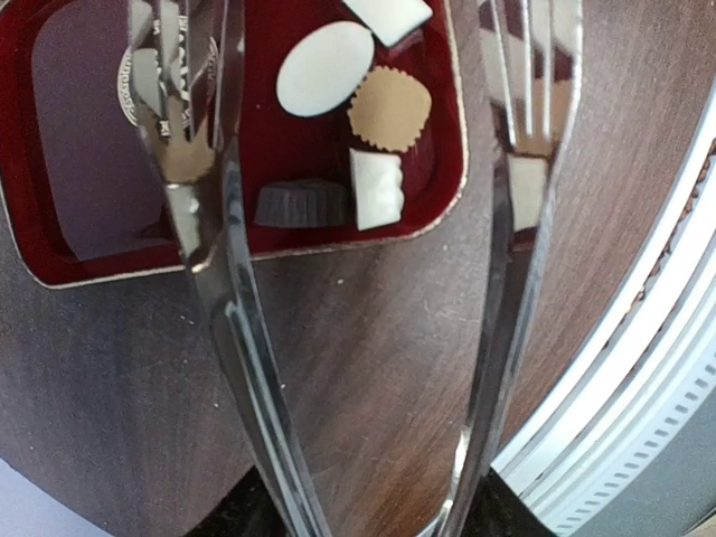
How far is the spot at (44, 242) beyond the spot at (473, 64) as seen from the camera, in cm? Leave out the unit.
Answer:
3.6
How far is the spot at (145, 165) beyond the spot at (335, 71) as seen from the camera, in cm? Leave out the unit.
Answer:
3.4
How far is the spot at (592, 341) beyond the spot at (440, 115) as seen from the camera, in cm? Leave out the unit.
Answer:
4.4
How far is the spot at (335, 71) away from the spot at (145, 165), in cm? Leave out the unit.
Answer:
10.0
